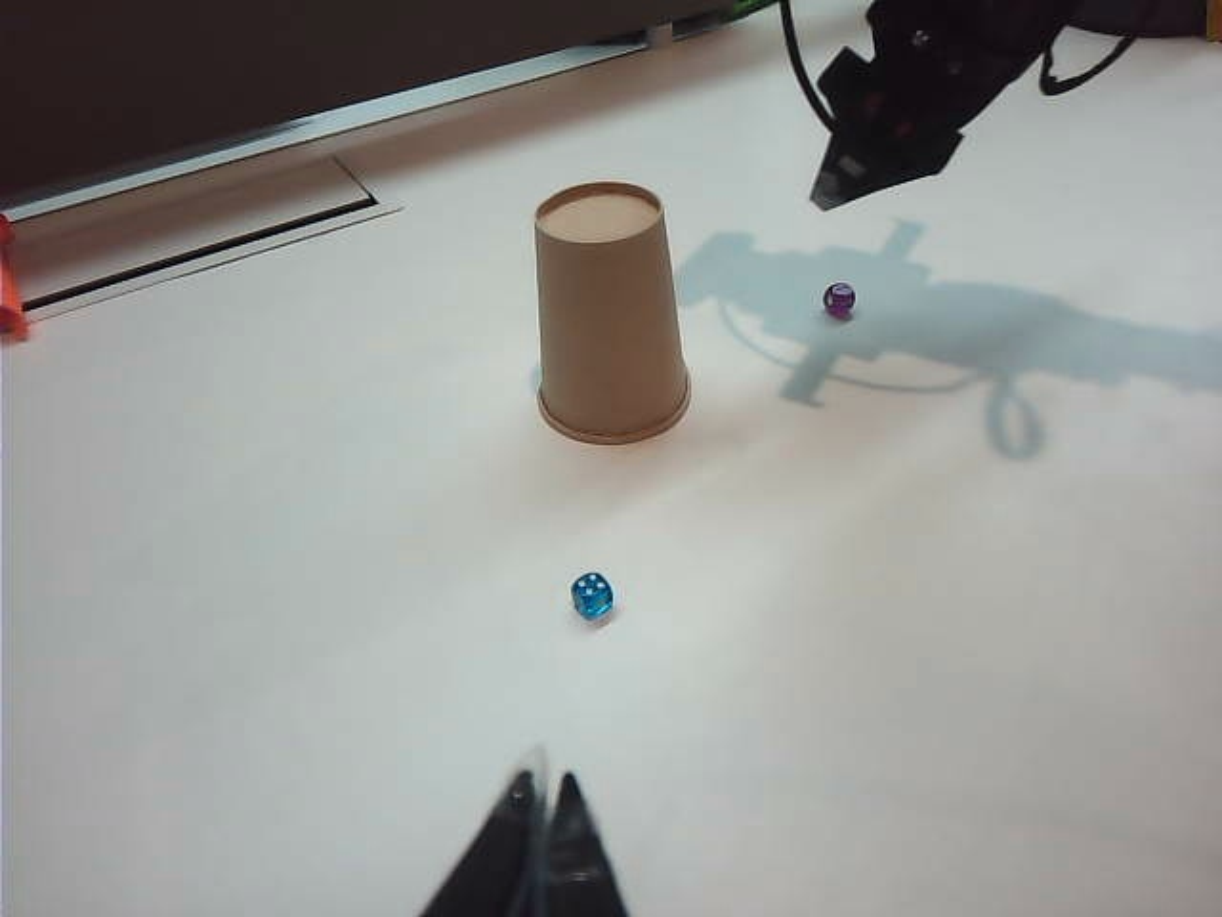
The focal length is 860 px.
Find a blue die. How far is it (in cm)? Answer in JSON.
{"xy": [590, 597], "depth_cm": 31.1}
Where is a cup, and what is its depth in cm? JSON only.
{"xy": [611, 312], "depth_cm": 34.9}
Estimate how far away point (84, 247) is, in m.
0.556
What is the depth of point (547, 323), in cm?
37.2
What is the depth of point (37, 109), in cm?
55.0
